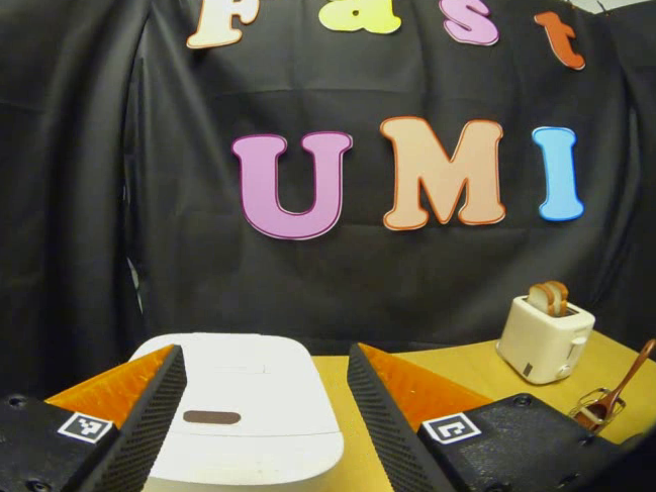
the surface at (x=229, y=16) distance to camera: 74.3 cm
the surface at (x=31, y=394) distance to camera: 42.2 cm
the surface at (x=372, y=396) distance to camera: 12.1 cm
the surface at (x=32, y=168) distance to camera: 44.9 cm
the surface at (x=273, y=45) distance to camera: 75.3 cm
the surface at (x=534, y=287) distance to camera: 62.8 cm
